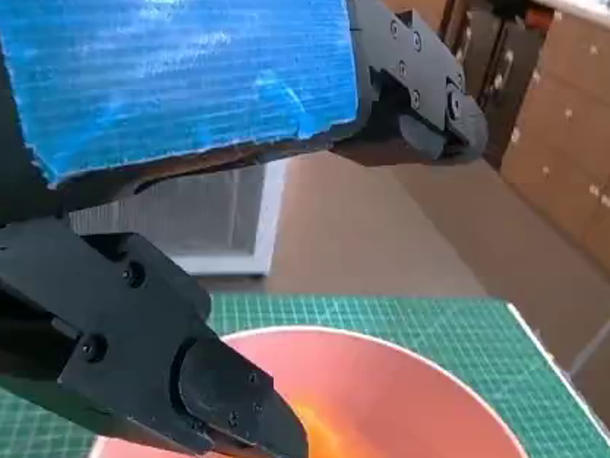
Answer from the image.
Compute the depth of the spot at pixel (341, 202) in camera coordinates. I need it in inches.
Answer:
Approximately 85.7 in
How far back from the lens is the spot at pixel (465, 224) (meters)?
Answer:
Approximately 2.179 m
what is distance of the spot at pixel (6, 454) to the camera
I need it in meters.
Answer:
Approximately 0.335 m
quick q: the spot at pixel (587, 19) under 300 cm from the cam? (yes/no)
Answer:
Yes
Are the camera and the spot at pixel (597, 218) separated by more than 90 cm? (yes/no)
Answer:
Yes
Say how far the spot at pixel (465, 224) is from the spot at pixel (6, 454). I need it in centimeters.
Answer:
Approximately 201.2 cm
